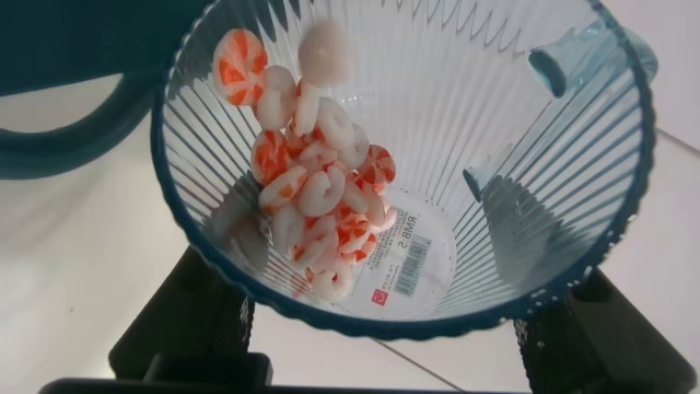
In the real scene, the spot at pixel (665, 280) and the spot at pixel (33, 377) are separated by 30.2 in, point to point.
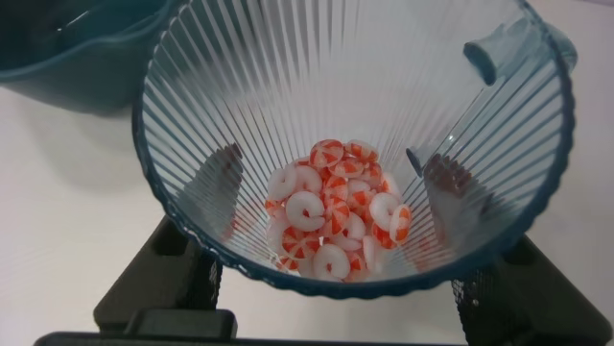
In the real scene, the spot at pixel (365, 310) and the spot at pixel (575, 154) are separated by 8.1 in, point to point.
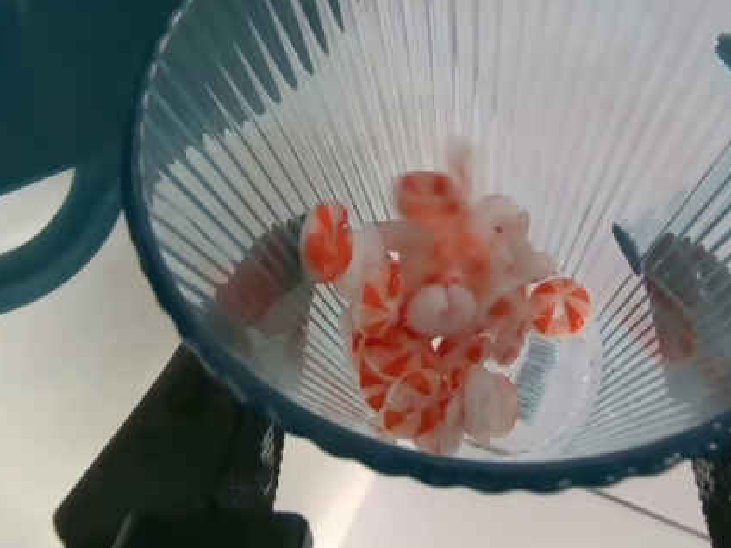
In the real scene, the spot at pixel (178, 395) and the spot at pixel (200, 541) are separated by 0.9 in, point to point.
